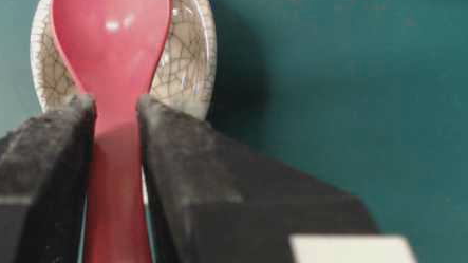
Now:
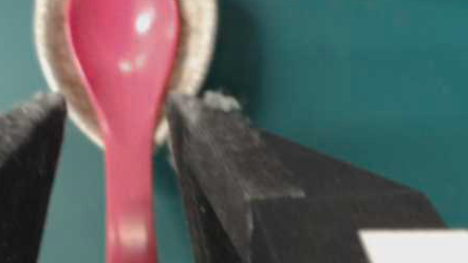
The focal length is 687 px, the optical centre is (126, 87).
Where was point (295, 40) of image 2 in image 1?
[297, 51]
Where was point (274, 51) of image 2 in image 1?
[275, 63]
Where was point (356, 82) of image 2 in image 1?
[359, 96]
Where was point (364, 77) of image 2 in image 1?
[368, 90]
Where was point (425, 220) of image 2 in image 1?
on the gripper
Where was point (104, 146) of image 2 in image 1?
moved
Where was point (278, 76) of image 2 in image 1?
[280, 91]
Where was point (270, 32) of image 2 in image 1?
[272, 43]
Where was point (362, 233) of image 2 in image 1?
on the gripper
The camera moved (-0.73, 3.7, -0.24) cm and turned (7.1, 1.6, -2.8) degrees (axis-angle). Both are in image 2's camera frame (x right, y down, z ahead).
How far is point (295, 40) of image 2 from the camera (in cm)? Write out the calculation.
Same point in image 1: (297, 51)
Lens distortion: small
With the camera's turn undone = (297, 51) rotated by (-7.1, -1.6, 2.8) degrees = (277, 144)
Disparity in y = 144 - 40 = 104 px
Pixels from centre = 144 - 87 = 57 px
Depth = (focal length * move down - pixels from centre * move ahead) / disparity = (687 * 3.7 - 57 * (-0.24)) / 104 = (2541.9 - (-13.68)) / 104 = 2555.58 / 104 = 24.6 cm
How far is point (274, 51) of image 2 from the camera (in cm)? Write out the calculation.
Same point in image 1: (275, 63)
Lens distortion: small
With the camera's turn undone = (275, 63) rotated by (-7.1, -1.6, 2.8) degrees = (254, 155)
Disparity in y = 155 - 51 = 104 px
Pixels from centre = 155 - 87 = 68 px
Depth = (focal length * move down - pixels from centre * move ahead) / disparity = (687 * 3.7 - 68 * (-0.24)) / 104 = (2541.9 - (-16.32)) / 104 = 2558.22 / 104 = 24.6 cm
